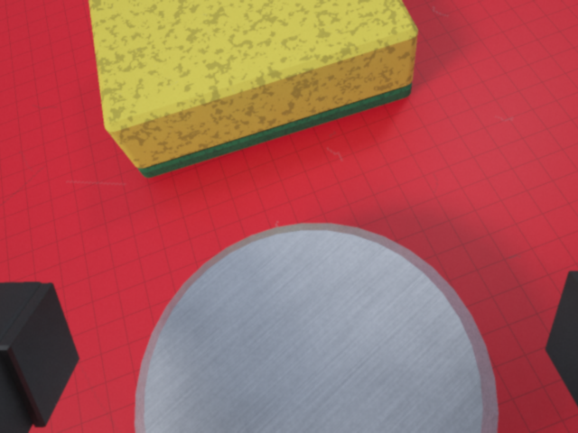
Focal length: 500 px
### Depth to the sponge seen at [242, 70], please. Answer in inches.
about 6.4 inches

### Depth to the can seen at [316, 343], please. Answer in inches.
about 4.7 inches

### Depth to point [125, 163], please. Answer in inches.
about 7.6 inches

### Depth to point [18, 105], please. Answer in inches.
about 8.5 inches

### Depth to point [310, 238], please. Answer in inches.
about 5.1 inches

### Depth to point [422, 46], please. Answer in inches.
about 7.8 inches

